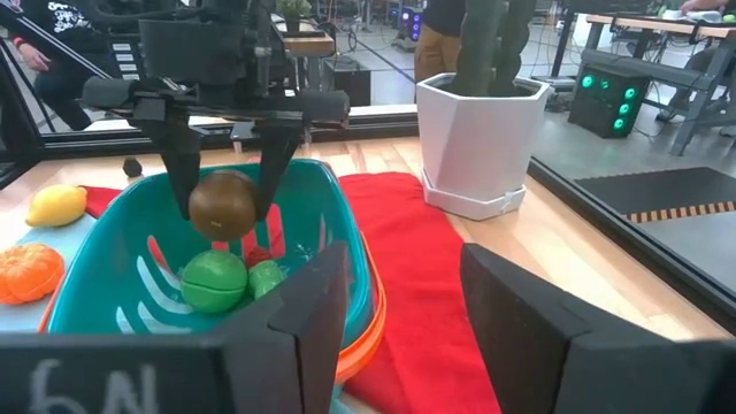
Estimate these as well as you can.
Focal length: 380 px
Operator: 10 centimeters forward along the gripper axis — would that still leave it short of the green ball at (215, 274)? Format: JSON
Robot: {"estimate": true}
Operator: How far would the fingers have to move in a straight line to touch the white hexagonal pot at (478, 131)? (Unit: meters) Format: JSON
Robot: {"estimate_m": 0.304}
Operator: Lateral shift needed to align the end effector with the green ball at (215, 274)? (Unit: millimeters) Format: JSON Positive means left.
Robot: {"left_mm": 127}
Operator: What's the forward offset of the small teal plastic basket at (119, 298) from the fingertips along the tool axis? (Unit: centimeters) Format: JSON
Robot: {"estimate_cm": 11.2}
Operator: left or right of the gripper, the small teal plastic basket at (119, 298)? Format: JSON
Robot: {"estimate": "left"}
